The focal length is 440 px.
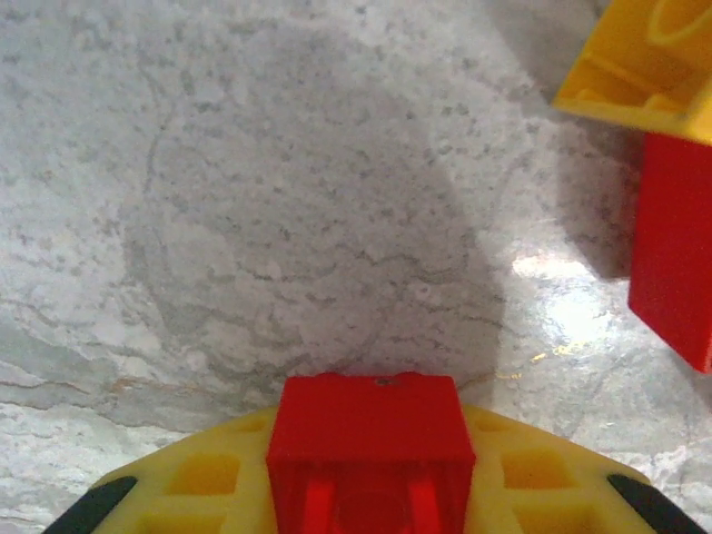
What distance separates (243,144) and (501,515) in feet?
0.212

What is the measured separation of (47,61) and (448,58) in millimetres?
61

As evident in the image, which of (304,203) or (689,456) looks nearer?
(304,203)

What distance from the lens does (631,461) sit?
0.318ft

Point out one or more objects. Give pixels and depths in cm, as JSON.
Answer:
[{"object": "small red studded plastic brick", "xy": [371, 428], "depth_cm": 7.2}]

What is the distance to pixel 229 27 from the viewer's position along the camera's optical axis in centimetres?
6.3

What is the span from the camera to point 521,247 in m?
0.076

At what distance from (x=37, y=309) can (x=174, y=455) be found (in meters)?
0.042

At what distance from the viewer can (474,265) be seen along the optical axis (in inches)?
3.07

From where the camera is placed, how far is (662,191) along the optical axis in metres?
0.063

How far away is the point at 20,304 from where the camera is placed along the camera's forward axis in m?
0.083

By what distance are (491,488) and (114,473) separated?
0.182 feet

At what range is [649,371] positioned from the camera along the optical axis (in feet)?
0.285

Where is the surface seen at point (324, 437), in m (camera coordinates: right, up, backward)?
(-0.006, -0.027, -0.070)

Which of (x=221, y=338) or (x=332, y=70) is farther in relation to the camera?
(x=221, y=338)

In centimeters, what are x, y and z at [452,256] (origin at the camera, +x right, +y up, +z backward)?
(1.6, 0.2, -7.7)

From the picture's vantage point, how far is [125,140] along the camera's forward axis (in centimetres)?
7.0
